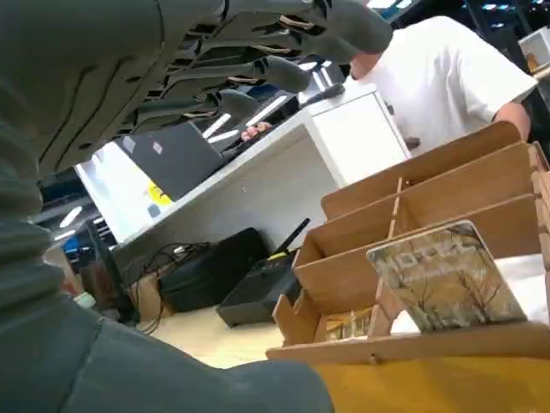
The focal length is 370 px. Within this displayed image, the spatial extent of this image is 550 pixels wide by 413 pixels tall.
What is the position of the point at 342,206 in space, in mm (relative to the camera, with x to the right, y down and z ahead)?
(66, 0, 358)

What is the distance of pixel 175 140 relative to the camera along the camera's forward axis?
734mm

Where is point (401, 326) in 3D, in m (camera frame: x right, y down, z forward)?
(0.079, 0.074, 0.221)

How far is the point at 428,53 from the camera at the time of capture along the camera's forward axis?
78.3cm

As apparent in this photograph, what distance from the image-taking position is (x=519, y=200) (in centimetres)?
20.3

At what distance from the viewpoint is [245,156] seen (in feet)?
2.061

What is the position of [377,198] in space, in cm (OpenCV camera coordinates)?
(9.3, -0.7, 32.9)

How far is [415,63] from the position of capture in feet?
2.623

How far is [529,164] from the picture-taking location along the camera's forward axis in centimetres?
22.9

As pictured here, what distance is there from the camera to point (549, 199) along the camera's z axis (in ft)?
0.679

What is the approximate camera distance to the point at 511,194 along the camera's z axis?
0.241 metres

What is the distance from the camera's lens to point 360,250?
290 millimetres
